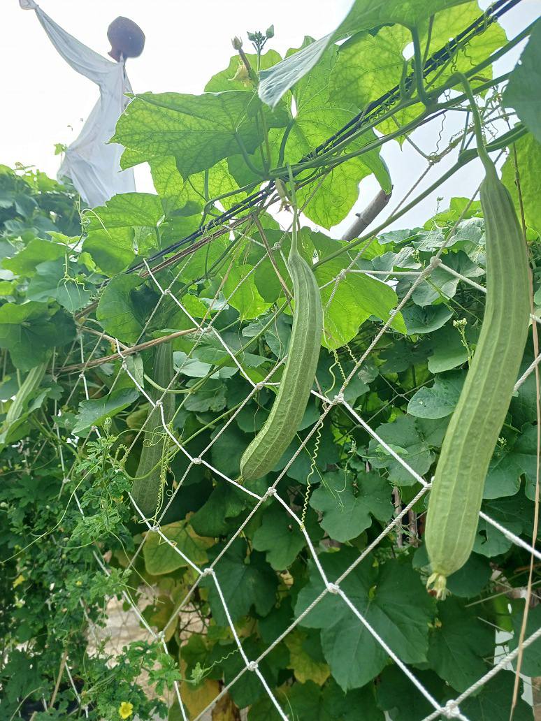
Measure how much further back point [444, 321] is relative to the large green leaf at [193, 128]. 9.7 inches
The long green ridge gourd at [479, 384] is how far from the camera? 17.9 inches
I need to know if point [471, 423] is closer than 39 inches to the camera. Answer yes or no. yes
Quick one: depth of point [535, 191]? 24.1 inches
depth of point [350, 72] 24.9 inches
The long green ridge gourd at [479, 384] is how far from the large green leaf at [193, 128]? 15.7 inches
